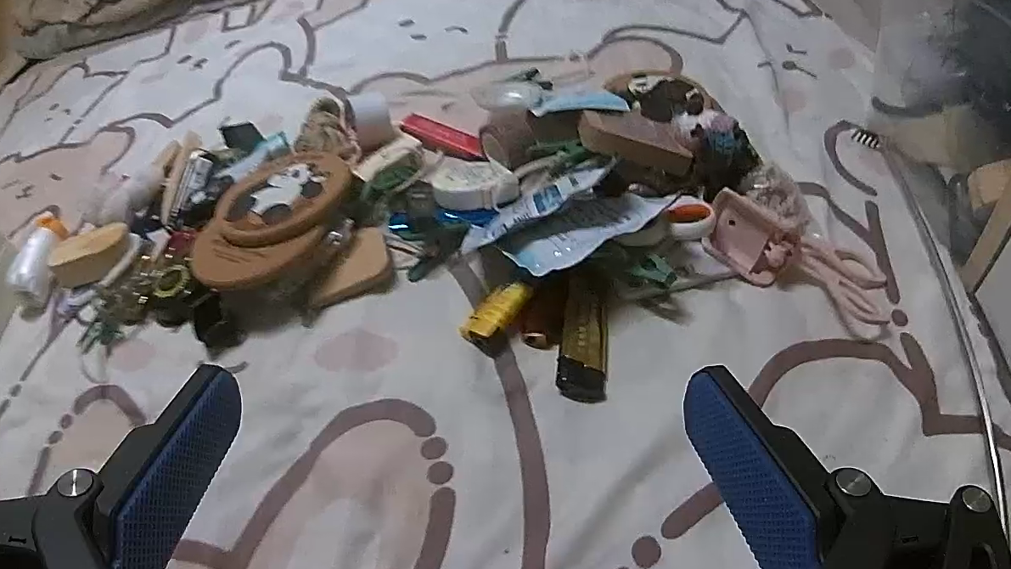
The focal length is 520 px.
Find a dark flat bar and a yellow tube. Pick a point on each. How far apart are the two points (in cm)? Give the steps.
Dark flat bar: pixel (585, 336), depth ≈ 25.2 cm
Yellow tube: pixel (497, 308), depth ≈ 26.8 cm
Offset across the image ≈ 4.5 cm
Depth offset = 26.8 − 25.2 = 1.6 cm
Distance = √(offset across the image² + depth offset²) = √(4.5² + 1.6²) = 4.8 cm
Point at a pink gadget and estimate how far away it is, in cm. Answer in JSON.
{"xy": [750, 240], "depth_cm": 26.0}
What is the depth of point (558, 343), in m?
0.263
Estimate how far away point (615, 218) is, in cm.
27.1
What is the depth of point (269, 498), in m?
0.213
